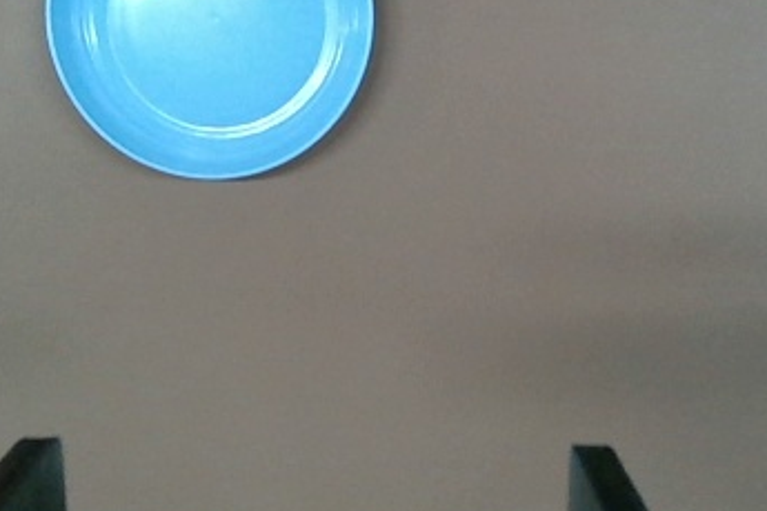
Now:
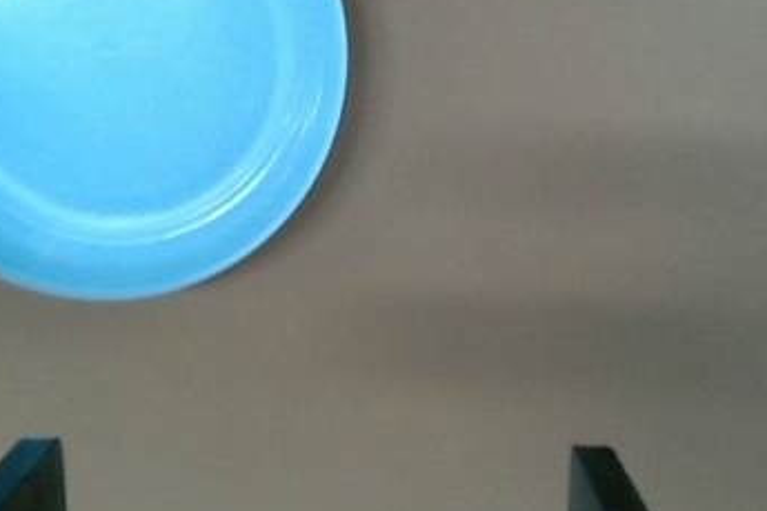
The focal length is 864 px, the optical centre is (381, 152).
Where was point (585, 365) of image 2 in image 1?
[548, 213]
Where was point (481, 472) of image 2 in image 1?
[482, 295]
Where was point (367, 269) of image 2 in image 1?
[394, 154]
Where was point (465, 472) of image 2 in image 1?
[471, 295]
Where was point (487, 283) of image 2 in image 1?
[476, 159]
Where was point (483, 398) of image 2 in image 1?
[479, 241]
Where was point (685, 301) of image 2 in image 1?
[612, 163]
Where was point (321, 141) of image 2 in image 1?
[358, 65]
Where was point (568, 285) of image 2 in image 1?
[531, 157]
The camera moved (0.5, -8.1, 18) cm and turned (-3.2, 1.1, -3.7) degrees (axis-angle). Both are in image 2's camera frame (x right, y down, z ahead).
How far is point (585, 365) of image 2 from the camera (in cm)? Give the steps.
Same point in image 1: (548, 213)
Lens distortion: small
Corrected for the turn = (548, 213) rotated by (3.2, -1.1, 3.7) degrees = (528, 175)
Parallax in y = 175 - 365 = -190 px
Pixels from centre = 175 - 152 = 23 px
Depth = (focal length * move down - pixels from centre * move ahead) / parallax = (864 * (-8.1) - 23 * 18) / (-190) = (-6998.4 - 414) / (-190) = -7412.4 / (-190) = 39.0 cm
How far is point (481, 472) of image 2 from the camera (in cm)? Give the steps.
Same point in image 1: (482, 295)
Lens distortion: small
Corrected for the turn = (482, 295) rotated by (3.2, -1.1, 3.7) degrees = (457, 251)
Parallax in y = 251 - 472 = -221 px
Pixels from centre = 251 - 152 = 99 px
Depth = (focal length * move down - pixels from centre * move ahead) / parallax = (864 * (-8.1) - 99 * 18) / (-221) = (-6998.4 - 1782) / (-221) = -8780.4 / (-221) = 39.7 cm
